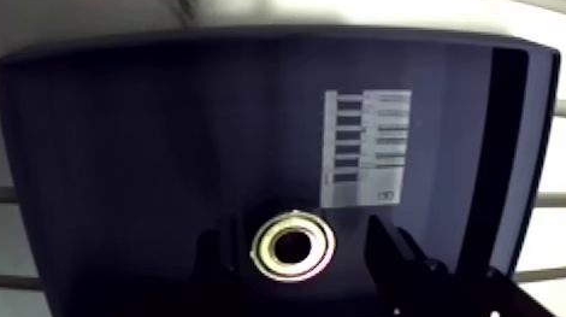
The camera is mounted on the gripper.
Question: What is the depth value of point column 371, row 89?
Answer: 17.7 cm.

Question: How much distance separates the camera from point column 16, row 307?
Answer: 20.1 cm.

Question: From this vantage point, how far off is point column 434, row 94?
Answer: 18.1 cm.

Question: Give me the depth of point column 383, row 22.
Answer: 17.3 cm.

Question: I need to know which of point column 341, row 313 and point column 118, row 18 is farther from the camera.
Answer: Point column 341, row 313.

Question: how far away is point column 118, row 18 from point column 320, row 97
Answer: 8.2 cm.

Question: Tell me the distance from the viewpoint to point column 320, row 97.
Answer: 17.6 cm.

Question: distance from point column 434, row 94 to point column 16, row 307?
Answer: 22.5 cm.

